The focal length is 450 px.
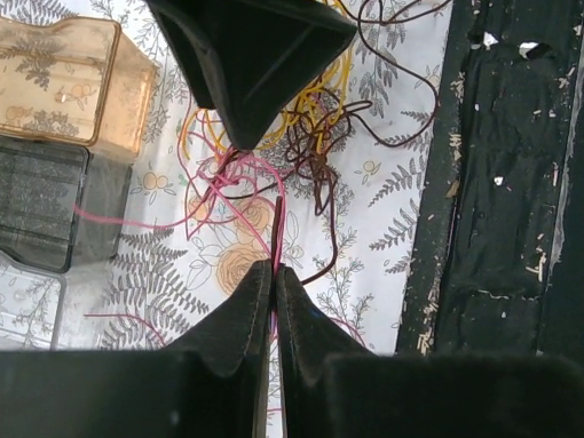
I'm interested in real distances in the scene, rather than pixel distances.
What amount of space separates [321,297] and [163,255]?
12.1 cm

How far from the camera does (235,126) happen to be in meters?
0.204

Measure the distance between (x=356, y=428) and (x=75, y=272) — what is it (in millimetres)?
285

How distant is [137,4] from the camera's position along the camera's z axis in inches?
13.46

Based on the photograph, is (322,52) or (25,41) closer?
(322,52)

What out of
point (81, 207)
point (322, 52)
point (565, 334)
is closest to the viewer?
point (322, 52)

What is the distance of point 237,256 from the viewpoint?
32.4cm

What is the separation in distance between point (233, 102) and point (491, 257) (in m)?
0.212

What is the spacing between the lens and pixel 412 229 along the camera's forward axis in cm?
30.9

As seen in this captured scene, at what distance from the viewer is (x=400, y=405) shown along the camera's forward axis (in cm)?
3.2

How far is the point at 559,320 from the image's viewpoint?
29.6cm

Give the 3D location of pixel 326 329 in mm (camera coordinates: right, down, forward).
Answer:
(7, 22, 90)

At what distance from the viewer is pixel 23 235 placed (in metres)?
0.346

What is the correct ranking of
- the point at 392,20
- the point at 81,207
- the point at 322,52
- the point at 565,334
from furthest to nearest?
the point at 392,20 > the point at 565,334 > the point at 81,207 > the point at 322,52

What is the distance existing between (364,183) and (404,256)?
0.188 feet

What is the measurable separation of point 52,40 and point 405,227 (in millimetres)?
288

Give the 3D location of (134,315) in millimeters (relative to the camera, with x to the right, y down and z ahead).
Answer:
(-118, 72, 333)

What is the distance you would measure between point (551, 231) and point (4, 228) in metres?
0.404

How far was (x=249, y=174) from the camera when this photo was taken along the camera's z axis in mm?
325

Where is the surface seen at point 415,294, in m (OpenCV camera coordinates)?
(0.085, 0.052, 0.312)

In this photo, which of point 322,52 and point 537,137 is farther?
point 537,137

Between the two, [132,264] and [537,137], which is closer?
[537,137]

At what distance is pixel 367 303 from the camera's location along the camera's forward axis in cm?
31.1
